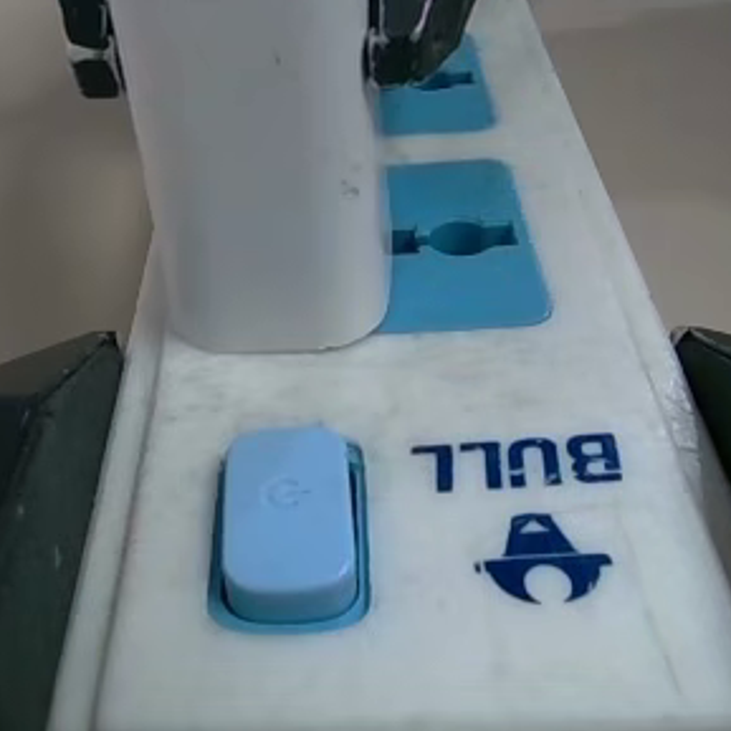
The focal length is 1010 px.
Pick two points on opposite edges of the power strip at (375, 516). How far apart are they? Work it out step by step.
True size ≈ 5.8 cm
Edge pixels: (66, 644), (684, 390)
Apparent size = √((684 - 66)² + (644 - 390)²) = 668 px
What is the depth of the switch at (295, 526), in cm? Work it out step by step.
True size ≈ 1.1 cm
Edge pixels: (221, 526), (355, 526)
Apparent size = 355 - 221 = 134 px
Distance from the camera = focal length × true size / apparent size = 1010 × 1.1 / 134 = 8.3 cm
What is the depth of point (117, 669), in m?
0.073
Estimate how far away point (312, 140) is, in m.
0.089
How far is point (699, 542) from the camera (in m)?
0.079
